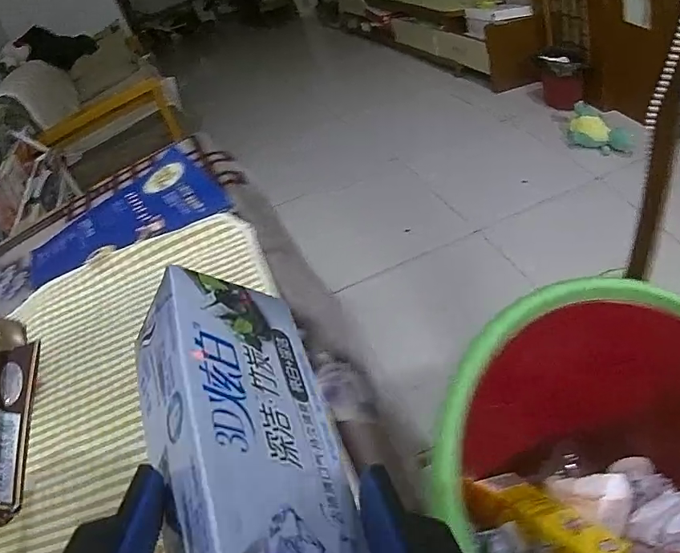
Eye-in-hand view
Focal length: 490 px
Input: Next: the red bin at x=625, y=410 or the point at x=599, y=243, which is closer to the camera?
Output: the red bin at x=625, y=410
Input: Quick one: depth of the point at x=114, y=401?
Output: 35.9 cm
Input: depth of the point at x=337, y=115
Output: 244.8 cm
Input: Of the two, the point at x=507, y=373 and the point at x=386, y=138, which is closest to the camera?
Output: the point at x=507, y=373
